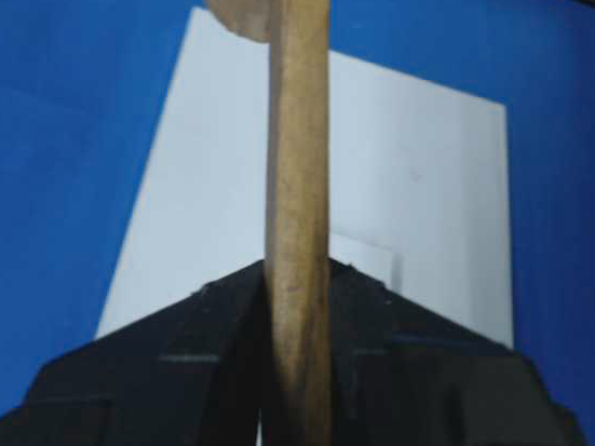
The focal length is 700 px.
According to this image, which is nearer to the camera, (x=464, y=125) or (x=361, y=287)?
(x=361, y=287)

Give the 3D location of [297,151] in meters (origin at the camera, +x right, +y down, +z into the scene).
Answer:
(0.000, -0.014, 0.138)

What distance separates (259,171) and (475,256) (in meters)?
0.137

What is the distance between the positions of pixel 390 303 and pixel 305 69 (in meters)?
0.059

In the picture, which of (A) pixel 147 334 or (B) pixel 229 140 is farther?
(B) pixel 229 140

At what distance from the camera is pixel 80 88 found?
0.403m

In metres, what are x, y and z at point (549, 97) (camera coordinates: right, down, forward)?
(0.182, -0.091, 0.511)

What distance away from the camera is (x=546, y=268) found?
0.431 meters

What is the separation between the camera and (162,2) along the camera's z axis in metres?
0.456

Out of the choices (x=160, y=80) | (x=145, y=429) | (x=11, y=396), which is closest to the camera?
(x=145, y=429)

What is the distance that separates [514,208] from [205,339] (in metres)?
0.390

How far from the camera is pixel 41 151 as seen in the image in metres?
0.377

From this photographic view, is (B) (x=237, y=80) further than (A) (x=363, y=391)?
Yes

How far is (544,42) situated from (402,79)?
0.487 ft

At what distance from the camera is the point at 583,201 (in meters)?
0.467

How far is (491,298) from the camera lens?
404mm

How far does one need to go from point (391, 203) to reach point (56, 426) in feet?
1.175

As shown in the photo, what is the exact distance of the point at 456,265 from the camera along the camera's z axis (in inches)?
16.09

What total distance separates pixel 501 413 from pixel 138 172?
0.341 m

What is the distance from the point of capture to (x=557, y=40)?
1.804 ft

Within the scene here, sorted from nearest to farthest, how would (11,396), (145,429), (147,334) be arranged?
(145,429), (147,334), (11,396)

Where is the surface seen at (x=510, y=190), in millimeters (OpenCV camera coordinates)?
(138, -21, 455)

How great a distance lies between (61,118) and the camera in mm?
390
